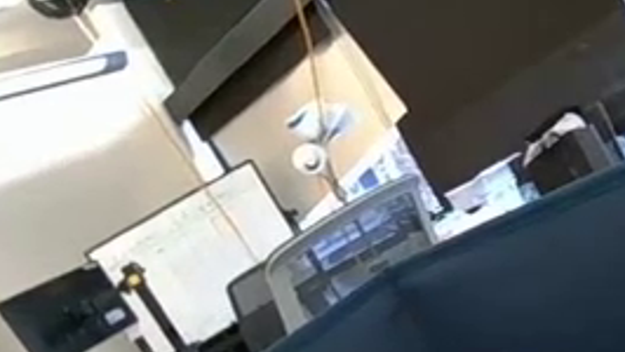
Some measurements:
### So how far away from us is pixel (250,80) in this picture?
Approximately 9.4 ft

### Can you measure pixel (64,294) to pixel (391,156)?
Approximately 3.6 ft

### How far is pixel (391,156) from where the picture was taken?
Approximately 8.7 ft

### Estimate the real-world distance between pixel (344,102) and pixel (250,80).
Approximately 1.2 ft

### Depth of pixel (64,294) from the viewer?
Approximately 7.1 ft

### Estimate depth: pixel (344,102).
Approximately 8.8 ft

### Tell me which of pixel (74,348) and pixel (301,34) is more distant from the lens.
Pixel (301,34)

